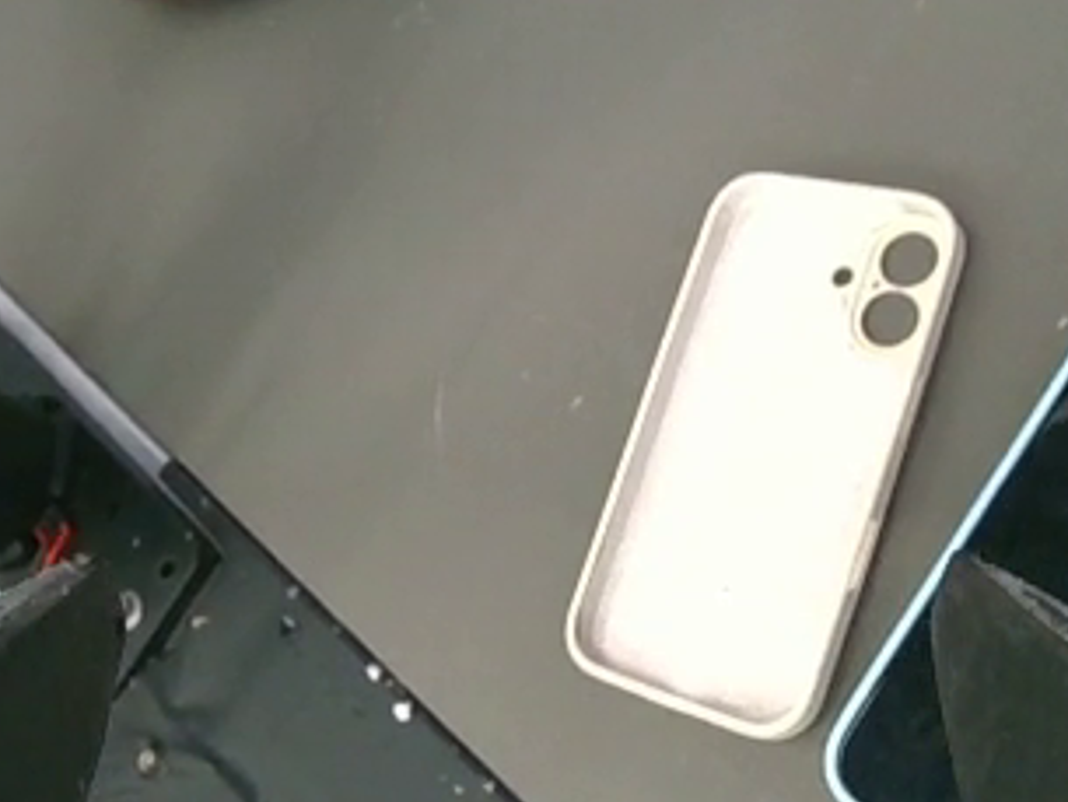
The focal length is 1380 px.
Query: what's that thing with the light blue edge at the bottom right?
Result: looks like a phone with a dark screen
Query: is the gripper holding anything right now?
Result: no, there's nothing held between its fingers.
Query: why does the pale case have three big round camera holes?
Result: it only has two big round ones
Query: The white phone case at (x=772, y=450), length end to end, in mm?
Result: about 155 millimeters
